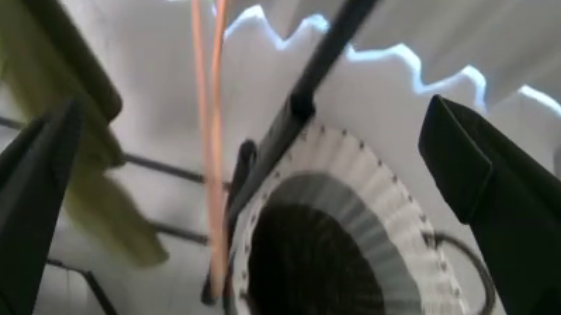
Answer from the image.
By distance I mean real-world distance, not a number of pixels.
Measured point to point, point [429, 255] and point [191, 55] are 0.791 meters apart.
Looking through the camera, point [191, 55] is about 1.228 meters away.
Between point [138, 62] and point [556, 93], the one that lies farther from the camera is point [556, 93].
The distance of point [172, 296] from point [556, 93] is about 1.182 meters.
Measured from the camera, point [169, 121] is 1.169 meters away.
The camera sees point [355, 288] at a depth of 1.069 meters.
From the viewpoint of this photo, point [172, 296] is 1.067 meters away.
